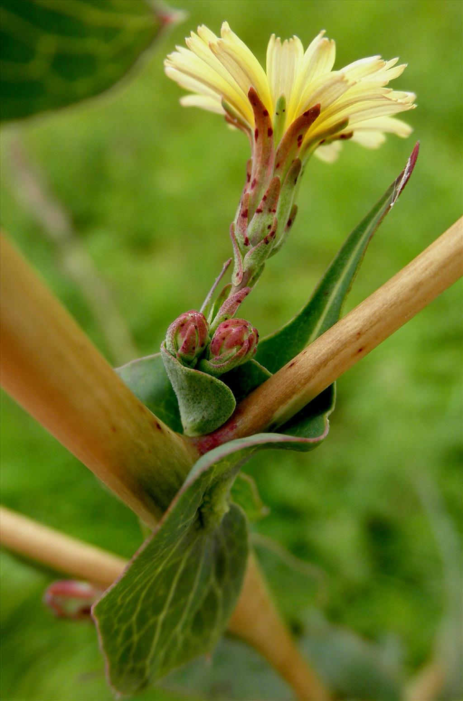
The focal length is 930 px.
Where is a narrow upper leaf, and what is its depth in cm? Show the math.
Position in the image: (331, 284)
Endpoints: (270, 371), (417, 143)
Size in pixels = √((417 − 270)² + (371 − 143)²) = 271 px
Physical size ≈ 2.0 cm
Distance from the camera = focal length × physical size / size in pixels = 930 × 2.0 / 271 = 6.9 cm
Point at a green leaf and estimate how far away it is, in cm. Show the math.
Position in the image: (183, 574)
Endpoints: (118, 689), (261, 433)
Size in pixels = √((261 − 118)² + (689 − 433)²) = 293 px
Physical size ≈ 2.3 cm
Distance from the camera = focal length × physical size / size in pixels = 930 × 2.3 / 293 = 7.3 cm
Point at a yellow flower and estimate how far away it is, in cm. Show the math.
Position in the image: (291, 89)
Endpoints: (165, 62), (411, 108)
Size in pixels = √((411 − 165)² + (108 − 62)²) = 250 px
Physical size ≈ 1.9 cm
Distance from the camera = focal length × physical size / size in pixels = 930 × 1.9 / 250 = 7.1 cm
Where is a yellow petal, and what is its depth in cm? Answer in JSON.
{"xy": [241, 64], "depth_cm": 6.8}
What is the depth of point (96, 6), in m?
0.053
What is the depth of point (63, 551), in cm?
8.5
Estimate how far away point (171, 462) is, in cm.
6.5
